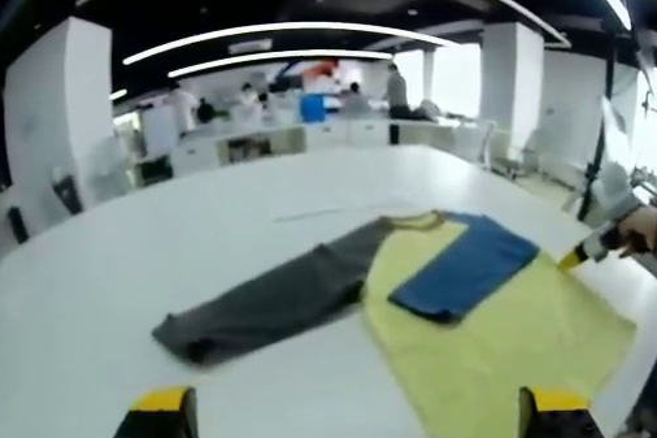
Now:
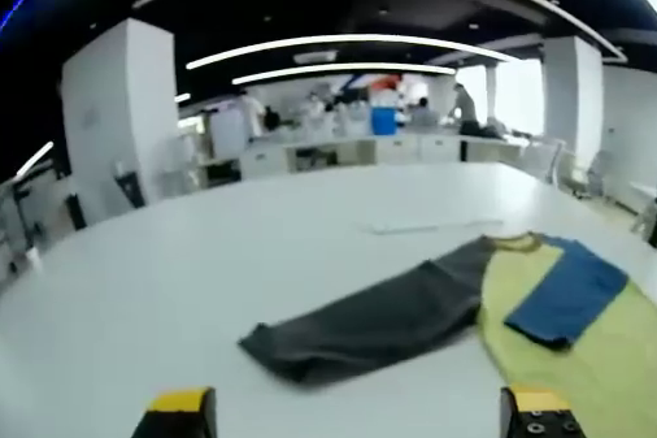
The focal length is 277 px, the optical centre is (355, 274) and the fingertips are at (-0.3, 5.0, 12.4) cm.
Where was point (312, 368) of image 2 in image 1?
[208, 350]
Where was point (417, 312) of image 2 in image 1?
[301, 293]
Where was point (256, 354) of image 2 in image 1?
[164, 341]
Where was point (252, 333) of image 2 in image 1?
[163, 323]
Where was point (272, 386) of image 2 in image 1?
[176, 369]
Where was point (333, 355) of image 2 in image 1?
[221, 336]
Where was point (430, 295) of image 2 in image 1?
[316, 276]
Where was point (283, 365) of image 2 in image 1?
[182, 348]
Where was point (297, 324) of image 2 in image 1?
[197, 311]
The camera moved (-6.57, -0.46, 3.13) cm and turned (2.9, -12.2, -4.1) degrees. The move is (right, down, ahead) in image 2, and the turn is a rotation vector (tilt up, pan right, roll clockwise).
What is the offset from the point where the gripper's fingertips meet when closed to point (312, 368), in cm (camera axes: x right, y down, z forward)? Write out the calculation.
Match in image 1: (208, 350)
Lens distortion: too large to triangulate
Depth: about 25.2 cm
Right of the camera: about -4.1 cm
Down from the camera: about 9.0 cm
Offset = (right, down, depth) - fingertips = (-4.1, 9.0, 25.2) - (-0.3, 5.0, 12.4) = (-3.8, 4.0, 12.8) cm
Between the fingers? no
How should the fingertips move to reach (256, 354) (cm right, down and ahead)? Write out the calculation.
Match in image 1: (164, 341)
Lens distortion: too large to triangulate
Depth: about 25.5 cm
Right of the camera: about -9.9 cm
Down from the camera: about 8.0 cm
Offset = (right, down, depth) - fingertips = (-9.9, 8.0, 25.5) - (-0.3, 5.0, 12.4) = (-9.6, 3.0, 13.1) cm
Between the fingers? no
